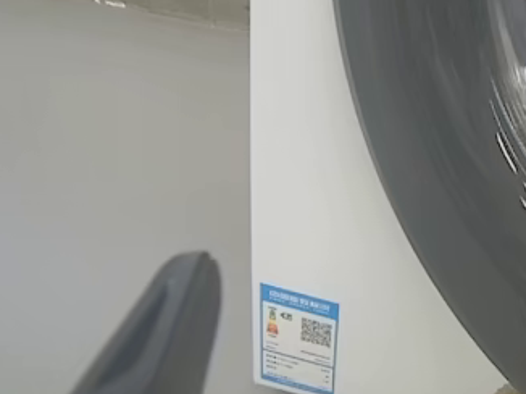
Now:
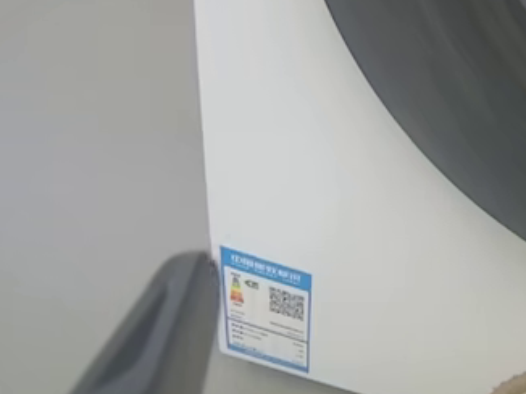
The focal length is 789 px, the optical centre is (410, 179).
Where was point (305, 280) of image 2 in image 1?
[333, 309]
